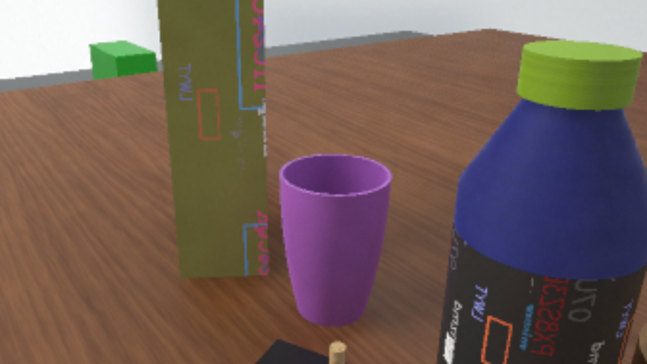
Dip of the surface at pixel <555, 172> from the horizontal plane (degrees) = 61
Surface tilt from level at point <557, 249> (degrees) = 90
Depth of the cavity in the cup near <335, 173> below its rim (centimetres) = 6.8
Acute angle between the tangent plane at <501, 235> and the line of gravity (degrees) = 0
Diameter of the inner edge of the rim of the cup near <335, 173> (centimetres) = 4.7
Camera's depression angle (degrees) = 23
